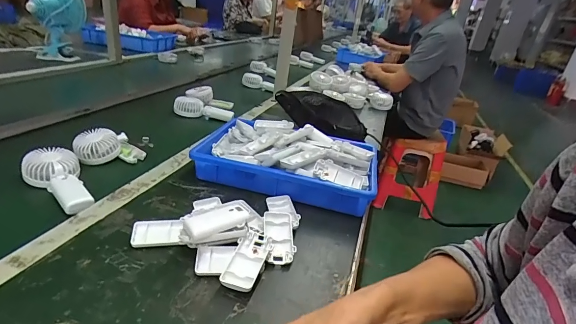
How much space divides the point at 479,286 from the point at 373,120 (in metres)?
1.023

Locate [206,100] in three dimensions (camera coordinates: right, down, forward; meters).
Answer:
(-0.296, -0.222, 1.194)

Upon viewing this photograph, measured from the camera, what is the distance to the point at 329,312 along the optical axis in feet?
0.959

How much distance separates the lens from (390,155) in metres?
2.167

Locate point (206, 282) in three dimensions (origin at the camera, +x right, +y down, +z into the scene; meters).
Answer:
(-0.111, 0.163, 0.446)

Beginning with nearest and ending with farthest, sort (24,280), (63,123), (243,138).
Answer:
(24,280)
(243,138)
(63,123)

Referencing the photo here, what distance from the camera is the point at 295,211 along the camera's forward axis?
0.598m

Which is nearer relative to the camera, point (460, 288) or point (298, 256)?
point (460, 288)

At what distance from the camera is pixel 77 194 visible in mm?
584

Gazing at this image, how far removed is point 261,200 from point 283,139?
149 mm

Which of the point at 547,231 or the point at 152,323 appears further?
the point at 152,323

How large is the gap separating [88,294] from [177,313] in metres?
0.114

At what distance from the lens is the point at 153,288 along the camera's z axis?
42.1 centimetres

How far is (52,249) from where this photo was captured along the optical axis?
46.2cm

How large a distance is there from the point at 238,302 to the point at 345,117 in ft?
2.226

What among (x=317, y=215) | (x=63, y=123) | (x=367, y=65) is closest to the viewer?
(x=317, y=215)

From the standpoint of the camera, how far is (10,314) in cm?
36.9

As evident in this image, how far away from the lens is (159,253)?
0.484 metres

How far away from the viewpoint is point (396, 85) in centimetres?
181.4

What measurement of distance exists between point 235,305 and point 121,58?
1682 mm

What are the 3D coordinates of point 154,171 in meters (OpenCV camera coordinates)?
(-0.278, 0.020, 0.687)

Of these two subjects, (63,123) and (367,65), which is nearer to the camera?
(63,123)

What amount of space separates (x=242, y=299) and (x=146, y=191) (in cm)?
30.3
